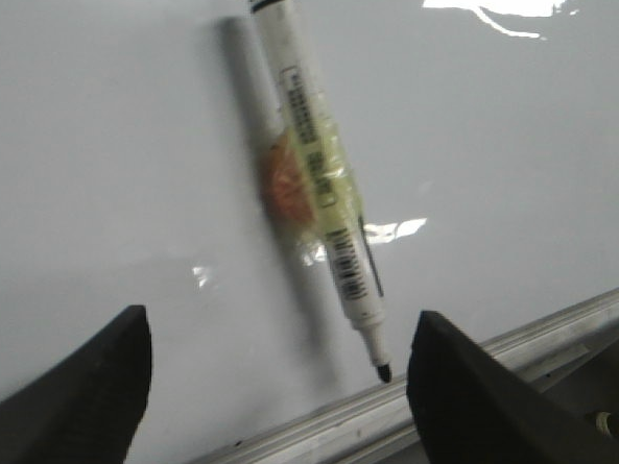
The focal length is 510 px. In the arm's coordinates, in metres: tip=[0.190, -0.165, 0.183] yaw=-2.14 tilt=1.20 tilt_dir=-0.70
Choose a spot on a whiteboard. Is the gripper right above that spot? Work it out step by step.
Whiteboard: at (114, 115)
Spot straight below the gripper: (205, 455)
Offset right in the image ≈ -0.053 m
Offset up in the image ≈ 0.066 m
Image right, in the arm's axes = (cos(yaw), sin(yaw)) = (cos(-2.14), sin(-2.14)) = (-0.539, -0.842)
Image up, in the arm's axes = (-sin(yaw), cos(yaw)) = (0.842, -0.539)
Move = offset right · image right + offset up · image up = -0.053 · (-0.539, -0.842) + 0.066 · (0.842, -0.539) = (0.084, 0.009) m
New position = tip + move = (0.190, -0.165) + (0.084, 0.009) = (0.274, -0.156) m
Length of the move = √(0.084² + 0.009²) = 0.084 m
Lined up (within 0.02 m)? 0.084 ≥ 0.02, so no
